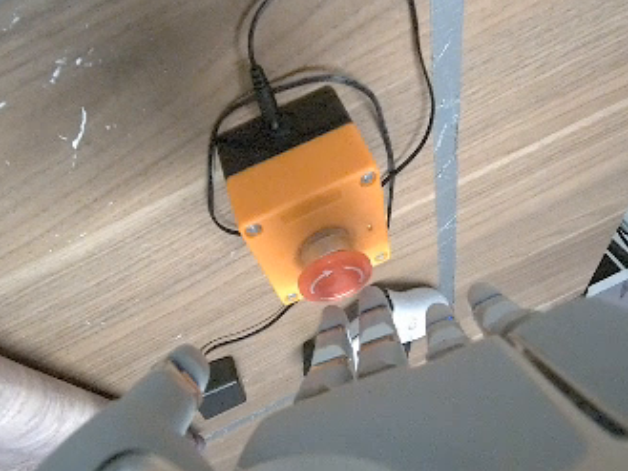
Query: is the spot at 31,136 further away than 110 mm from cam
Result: yes
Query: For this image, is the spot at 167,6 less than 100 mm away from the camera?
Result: no
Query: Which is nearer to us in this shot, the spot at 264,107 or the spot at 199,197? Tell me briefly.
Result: The spot at 264,107, I think.
